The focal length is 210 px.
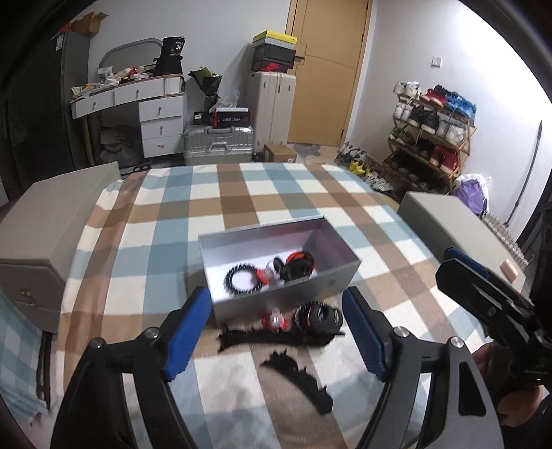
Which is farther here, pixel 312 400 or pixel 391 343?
pixel 312 400

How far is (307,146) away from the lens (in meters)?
2.160

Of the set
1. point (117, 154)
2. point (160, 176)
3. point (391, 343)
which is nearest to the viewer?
point (391, 343)

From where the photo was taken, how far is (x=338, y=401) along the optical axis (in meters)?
0.170

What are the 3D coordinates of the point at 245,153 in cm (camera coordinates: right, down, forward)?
(-21.2, -56.1, 135.5)

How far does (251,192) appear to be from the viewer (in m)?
0.454

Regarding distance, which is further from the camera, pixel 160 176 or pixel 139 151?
pixel 139 151

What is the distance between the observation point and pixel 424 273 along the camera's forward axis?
33.1 cm

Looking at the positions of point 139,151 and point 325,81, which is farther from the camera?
point 325,81

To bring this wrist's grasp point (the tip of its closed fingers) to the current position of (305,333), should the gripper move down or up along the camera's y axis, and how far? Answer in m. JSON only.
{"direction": "down", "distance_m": 0.076}

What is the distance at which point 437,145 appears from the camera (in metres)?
1.024

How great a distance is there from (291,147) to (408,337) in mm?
2205

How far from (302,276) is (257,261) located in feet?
0.255

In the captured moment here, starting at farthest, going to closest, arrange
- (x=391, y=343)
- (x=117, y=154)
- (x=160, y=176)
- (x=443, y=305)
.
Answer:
(x=117, y=154), (x=160, y=176), (x=443, y=305), (x=391, y=343)

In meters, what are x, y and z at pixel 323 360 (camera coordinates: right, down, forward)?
(0.053, 0.141, 0.207)

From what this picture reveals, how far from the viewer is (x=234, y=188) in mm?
459

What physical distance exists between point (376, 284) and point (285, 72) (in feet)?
5.509

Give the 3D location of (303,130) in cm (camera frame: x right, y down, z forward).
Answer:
(28.8, -113.9, 208.4)

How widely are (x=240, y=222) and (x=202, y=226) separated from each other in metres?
0.067

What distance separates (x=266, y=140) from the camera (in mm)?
1534

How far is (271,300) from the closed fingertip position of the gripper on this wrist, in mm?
90

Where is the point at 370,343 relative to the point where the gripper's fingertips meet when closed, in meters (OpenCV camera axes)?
(0.038, 0.009, -0.058)

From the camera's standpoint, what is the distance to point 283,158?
4.623ft

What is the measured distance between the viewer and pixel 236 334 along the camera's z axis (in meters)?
0.210

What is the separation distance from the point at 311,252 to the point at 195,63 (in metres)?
1.947

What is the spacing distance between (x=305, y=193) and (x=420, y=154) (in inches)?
50.31

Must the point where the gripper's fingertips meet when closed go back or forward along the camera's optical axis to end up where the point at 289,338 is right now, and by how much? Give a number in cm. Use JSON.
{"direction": "forward", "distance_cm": 8.5}
